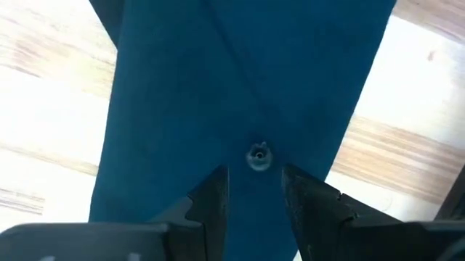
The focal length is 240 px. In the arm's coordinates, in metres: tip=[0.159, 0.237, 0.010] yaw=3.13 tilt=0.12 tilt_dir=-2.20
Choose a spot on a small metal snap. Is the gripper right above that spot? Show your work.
Small metal snap: pixel (258, 156)
Where the gripper would land: (249, 155)
Offset right in the image ≈ 0.005 m
Offset up in the image ≈ -0.001 m
Image right, in the arm's axes = (cos(yaw), sin(yaw)) = (cos(3.13), sin(3.13)) = (-1.000, 0.012)
Image up, in the arm's axes = (-sin(yaw), cos(yaw)) = (-0.012, -1.000)
Move = offset right × image right + offset up × image up = 0.005 × (-1.000, 0.012) + (-0.001) × (-0.012, -1.000) = (-0.005, 0.001) m
Goal = tip + move = (0.159, 0.237) + (-0.005, 0.001) = (0.154, 0.238) m
Length of the move = √((-0.005)² + 0.001²) = 0.005 m
Lined up (within 0.02 m)? 0.005 < 0.02, so yes
